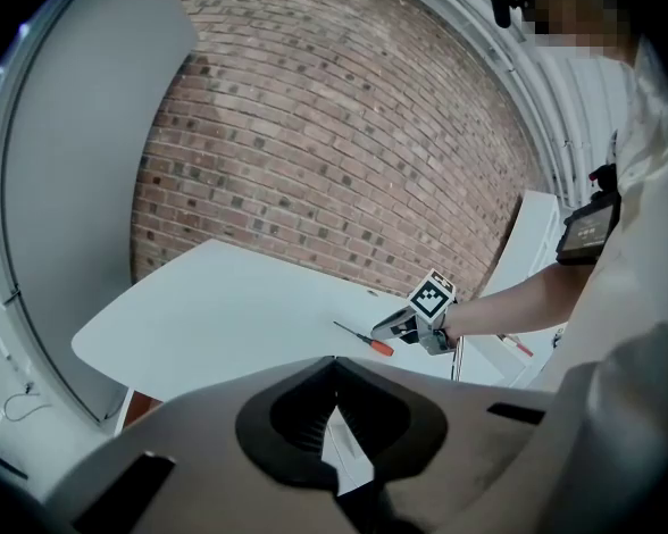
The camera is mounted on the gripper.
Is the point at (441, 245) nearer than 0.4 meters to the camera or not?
No
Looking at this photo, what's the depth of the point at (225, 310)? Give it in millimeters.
317 millimeters
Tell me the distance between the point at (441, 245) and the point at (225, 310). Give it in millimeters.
1054 millimeters
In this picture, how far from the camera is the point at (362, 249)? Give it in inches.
31.1 inches
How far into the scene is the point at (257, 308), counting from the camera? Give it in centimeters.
37.1 centimeters
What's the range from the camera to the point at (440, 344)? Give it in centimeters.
29.7 centimeters
